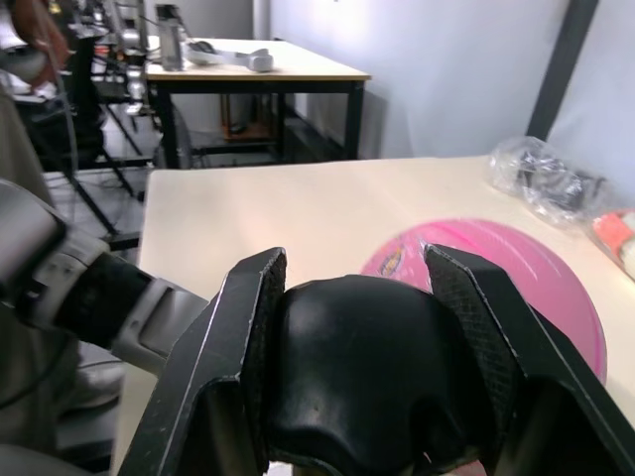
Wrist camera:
point x=45, y=23 z-depth (centimetres) = 59.2
point x=200, y=327 z-depth (centimetres) = 6.5
point x=16, y=311 z-depth (centimetres) = 25.1
point x=559, y=115 z-depth (centimetres) = 89.4
point x=617, y=225 z-depth (centimetres) = 54.8
point x=441, y=402 z-depth (centimetres) = 6.2
